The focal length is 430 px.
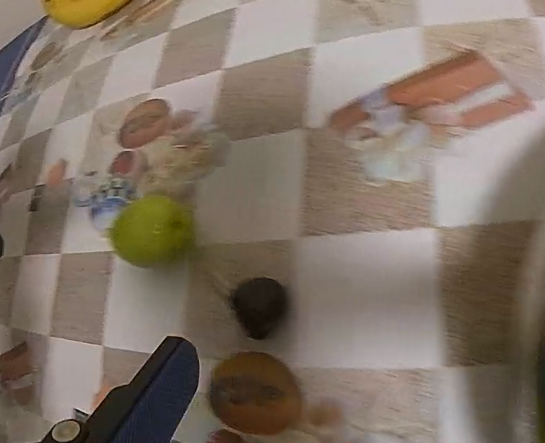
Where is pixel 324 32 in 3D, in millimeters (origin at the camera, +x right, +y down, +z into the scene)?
(28, -116, 242)

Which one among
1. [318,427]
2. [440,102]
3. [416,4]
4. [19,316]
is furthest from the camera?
[19,316]

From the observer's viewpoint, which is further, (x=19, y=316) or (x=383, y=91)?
(x=19, y=316)

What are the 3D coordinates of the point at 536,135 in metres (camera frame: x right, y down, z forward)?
(0.119, -0.041, 0.164)

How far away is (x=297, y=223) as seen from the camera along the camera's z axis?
20.6 centimetres

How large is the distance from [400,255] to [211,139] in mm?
136

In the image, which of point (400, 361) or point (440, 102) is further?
point (440, 102)

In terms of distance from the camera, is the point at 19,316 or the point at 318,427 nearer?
the point at 318,427

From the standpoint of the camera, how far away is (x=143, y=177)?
271mm

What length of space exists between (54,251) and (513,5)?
13.85 inches

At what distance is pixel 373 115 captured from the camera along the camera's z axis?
0.206 metres

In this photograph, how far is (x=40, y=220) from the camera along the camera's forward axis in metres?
0.320

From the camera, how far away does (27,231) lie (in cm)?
32.7

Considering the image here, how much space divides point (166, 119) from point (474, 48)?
20.0cm

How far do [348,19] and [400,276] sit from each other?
0.162 m

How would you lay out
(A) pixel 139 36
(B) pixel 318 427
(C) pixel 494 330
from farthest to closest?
(A) pixel 139 36, (B) pixel 318 427, (C) pixel 494 330

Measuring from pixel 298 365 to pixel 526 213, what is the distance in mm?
120

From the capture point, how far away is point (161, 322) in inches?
8.90

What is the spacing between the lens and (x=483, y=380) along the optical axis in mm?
144

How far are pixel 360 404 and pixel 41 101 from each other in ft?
1.398

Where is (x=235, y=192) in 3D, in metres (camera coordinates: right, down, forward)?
(-0.020, -0.015, 0.230)

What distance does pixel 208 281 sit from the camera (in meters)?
0.219

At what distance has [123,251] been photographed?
0.717 ft
